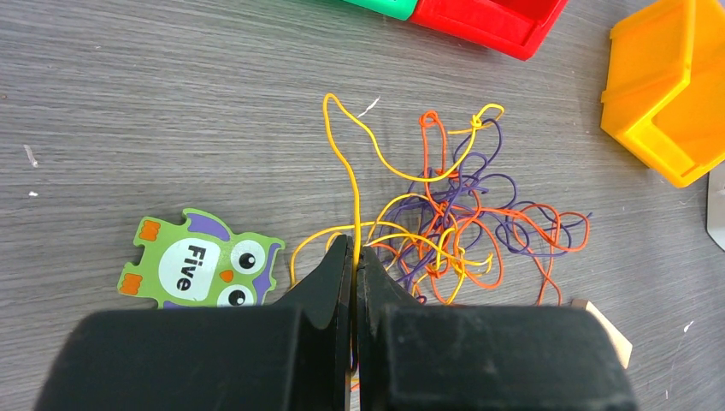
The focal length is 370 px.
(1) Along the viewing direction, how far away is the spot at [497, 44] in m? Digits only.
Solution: 0.285
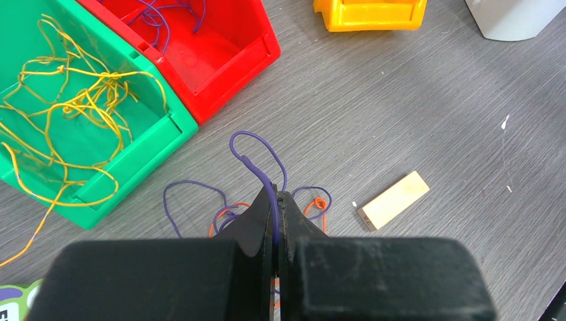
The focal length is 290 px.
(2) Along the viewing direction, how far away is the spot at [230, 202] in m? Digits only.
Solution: 0.269
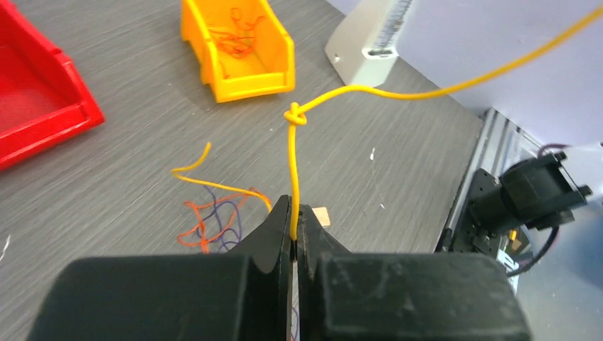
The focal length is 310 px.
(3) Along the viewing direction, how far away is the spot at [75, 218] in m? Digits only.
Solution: 0.307
